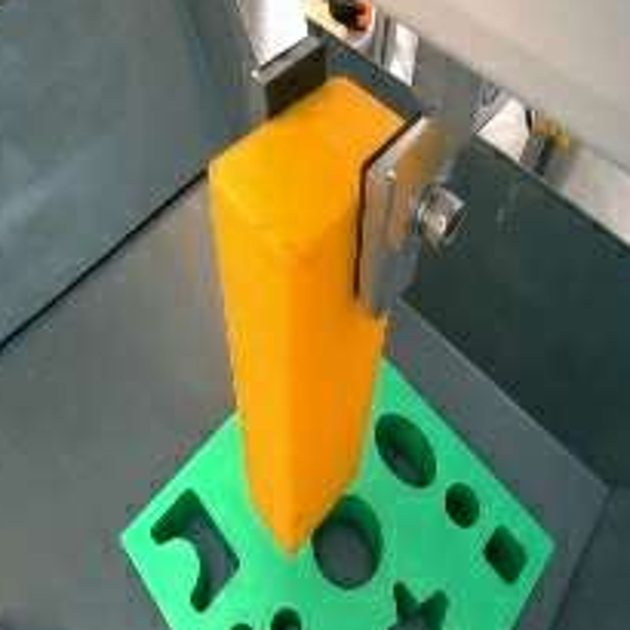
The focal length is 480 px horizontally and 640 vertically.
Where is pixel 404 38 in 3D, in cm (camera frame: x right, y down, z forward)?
(9.3, -21.7, 50.6)

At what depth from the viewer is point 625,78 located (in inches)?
2.47

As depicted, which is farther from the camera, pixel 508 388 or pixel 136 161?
pixel 136 161

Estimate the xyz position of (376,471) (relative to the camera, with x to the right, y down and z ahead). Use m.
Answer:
(0.048, 0.092, 0.372)

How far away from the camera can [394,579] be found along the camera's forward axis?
13.28 inches

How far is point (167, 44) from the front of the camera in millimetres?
544

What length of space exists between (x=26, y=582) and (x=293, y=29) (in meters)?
0.396

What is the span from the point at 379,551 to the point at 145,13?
480mm

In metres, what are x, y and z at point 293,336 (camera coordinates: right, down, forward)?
(-0.006, 0.005, 0.132)

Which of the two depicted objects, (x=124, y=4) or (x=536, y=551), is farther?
(x=124, y=4)

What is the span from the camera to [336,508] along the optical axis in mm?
381

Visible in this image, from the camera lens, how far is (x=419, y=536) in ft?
1.152

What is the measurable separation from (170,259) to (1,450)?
0.208 m

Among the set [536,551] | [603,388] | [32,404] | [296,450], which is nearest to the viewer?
[296,450]

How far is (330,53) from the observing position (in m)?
0.460

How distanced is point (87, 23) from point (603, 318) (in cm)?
53.0

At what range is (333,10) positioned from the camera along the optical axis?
1.613 ft

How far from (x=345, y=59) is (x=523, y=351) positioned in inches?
10.28

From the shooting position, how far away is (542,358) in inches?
16.78

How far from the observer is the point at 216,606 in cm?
32.5

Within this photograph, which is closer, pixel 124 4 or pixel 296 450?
pixel 296 450

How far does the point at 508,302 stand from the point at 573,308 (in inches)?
2.11

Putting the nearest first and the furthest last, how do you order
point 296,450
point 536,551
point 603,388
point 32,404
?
point 296,450, point 536,551, point 603,388, point 32,404
